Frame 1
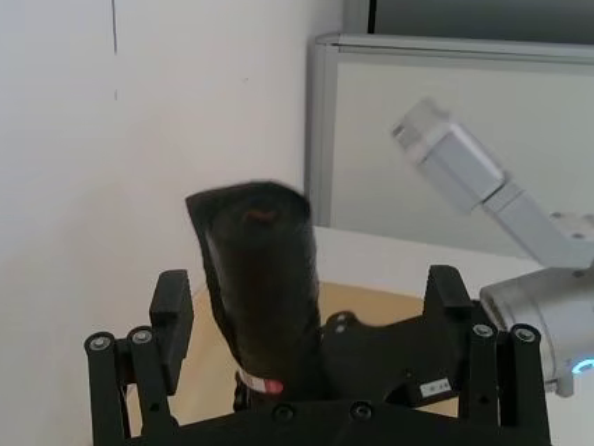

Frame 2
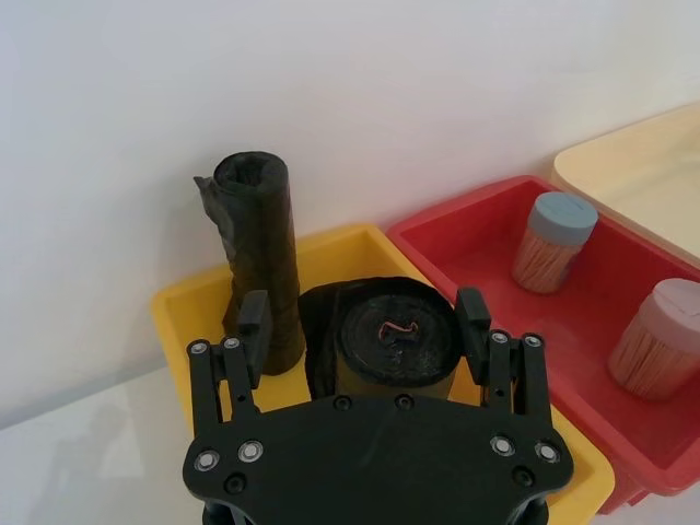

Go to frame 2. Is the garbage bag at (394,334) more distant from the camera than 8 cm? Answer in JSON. {"result": true}
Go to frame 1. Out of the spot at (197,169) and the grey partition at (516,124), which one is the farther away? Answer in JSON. {"result": "grey partition at (516,124)"}
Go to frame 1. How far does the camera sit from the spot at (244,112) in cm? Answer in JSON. {"result_cm": 52.5}
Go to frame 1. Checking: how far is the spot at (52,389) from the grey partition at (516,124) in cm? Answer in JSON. {"result_cm": 62.0}
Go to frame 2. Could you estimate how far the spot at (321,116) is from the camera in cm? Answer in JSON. {"result_cm": 28.1}
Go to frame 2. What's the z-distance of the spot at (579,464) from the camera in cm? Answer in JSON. {"result_cm": 21.1}
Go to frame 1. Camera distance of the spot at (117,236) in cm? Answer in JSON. {"result_cm": 34.7}
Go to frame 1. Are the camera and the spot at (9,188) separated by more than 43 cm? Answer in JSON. {"result": false}
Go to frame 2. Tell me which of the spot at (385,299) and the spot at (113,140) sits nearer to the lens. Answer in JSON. {"result": "spot at (385,299)"}
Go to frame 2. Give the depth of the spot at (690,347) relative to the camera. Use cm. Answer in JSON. {"result_cm": 27.3}
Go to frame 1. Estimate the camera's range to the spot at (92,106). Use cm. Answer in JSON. {"result_cm": 29.3}
